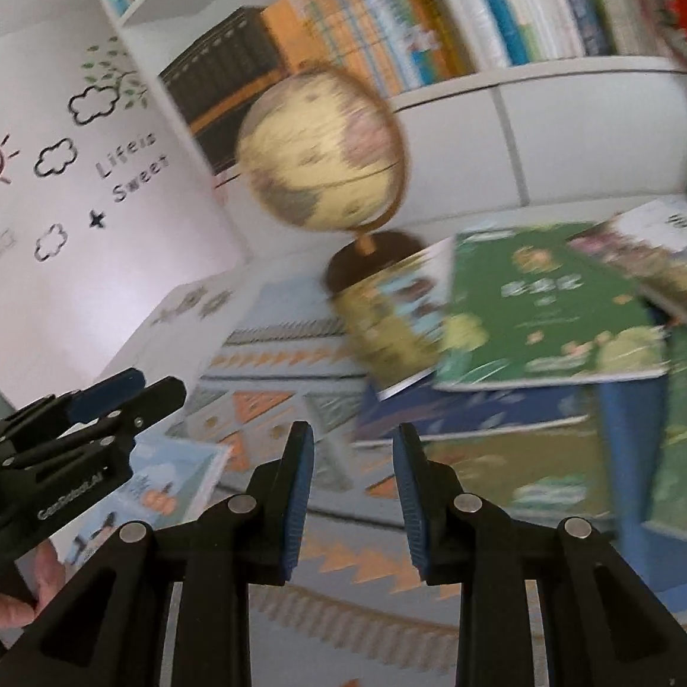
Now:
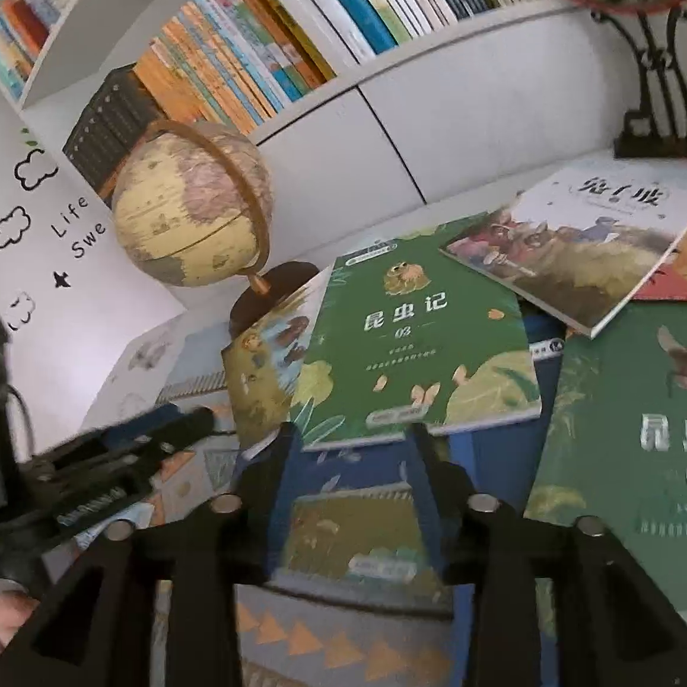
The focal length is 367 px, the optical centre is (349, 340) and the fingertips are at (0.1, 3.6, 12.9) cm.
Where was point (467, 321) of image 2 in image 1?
[601, 300]
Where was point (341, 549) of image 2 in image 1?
[510, 480]
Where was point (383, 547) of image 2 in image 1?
[552, 475]
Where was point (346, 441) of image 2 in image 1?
[509, 382]
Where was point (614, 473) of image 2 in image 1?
out of view
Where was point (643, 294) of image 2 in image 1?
out of view
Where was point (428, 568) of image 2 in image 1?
[599, 491]
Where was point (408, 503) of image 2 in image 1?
[575, 436]
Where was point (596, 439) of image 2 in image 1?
out of view
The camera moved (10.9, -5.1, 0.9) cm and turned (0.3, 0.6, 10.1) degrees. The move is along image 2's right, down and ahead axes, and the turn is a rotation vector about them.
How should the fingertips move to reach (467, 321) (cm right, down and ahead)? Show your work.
Match in image 1: (601, 300)
Lens distortion: too large to triangulate
Estimated depth ≈ 23.0 cm
Right of the camera ≈ 7.7 cm
Down from the camera ≈ -1.3 cm
From the fingertips = (right, down, depth) − fingertips = (7.7, -1.3, 23.0) − (0.1, 3.6, 12.9) = (7.6, -4.9, 10.1) cm
Between the fingers? no
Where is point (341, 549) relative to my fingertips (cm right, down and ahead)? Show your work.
Match in image 1: (510, 480)
Lens distortion: too large to triangulate
Estimated depth ≈ 18.5 cm
Right of the camera ≈ -0.5 cm
Down from the camera ≈ 11.9 cm
From the fingertips = (right, down, depth) − fingertips = (-0.5, 11.9, 18.5) − (0.1, 3.6, 12.9) = (-0.6, 8.3, 5.6) cm
Between the fingers? no
